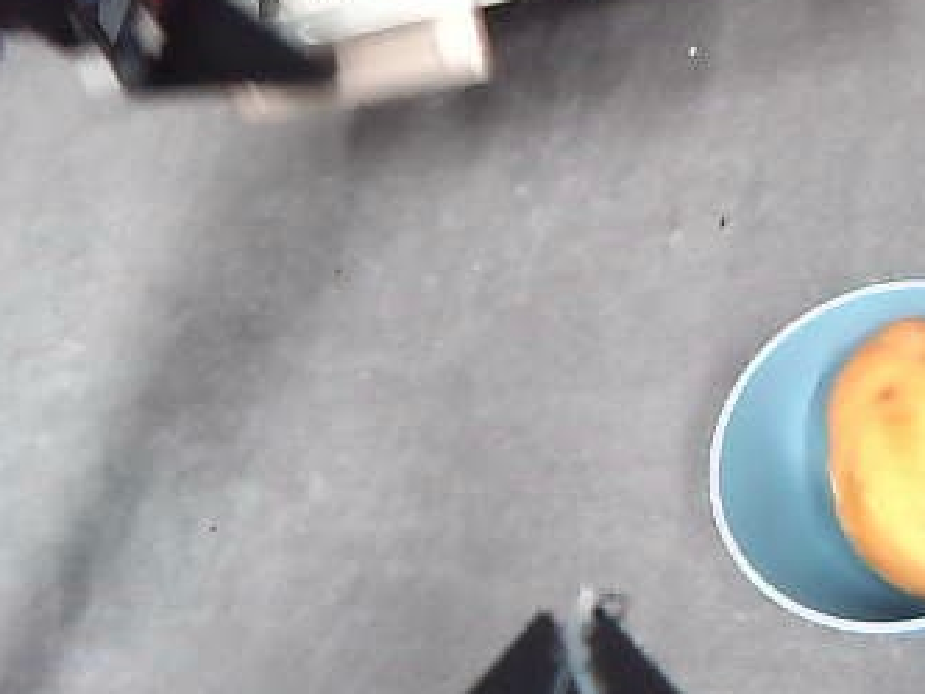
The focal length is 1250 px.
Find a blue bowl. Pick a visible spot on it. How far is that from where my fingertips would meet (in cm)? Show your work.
Where the fingertips would meet: at (575, 642), depth ≈ 13.4 cm
Blue bowl: at (787, 542), depth ≈ 42.5 cm
Forward = object depth − fingertip depth = 42.5 − 13.4 = 29.1 cm
Right of the fingertips ≈ 7.1 cm
Down from the fingertips ≈ 2.2 cm
Total distance = √(forward² + right² + down²) = √(29.1² + 7.1² + 2.2²) = 30.0 cm
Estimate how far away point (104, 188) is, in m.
0.78
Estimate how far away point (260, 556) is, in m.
0.58
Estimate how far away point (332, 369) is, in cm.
61.3
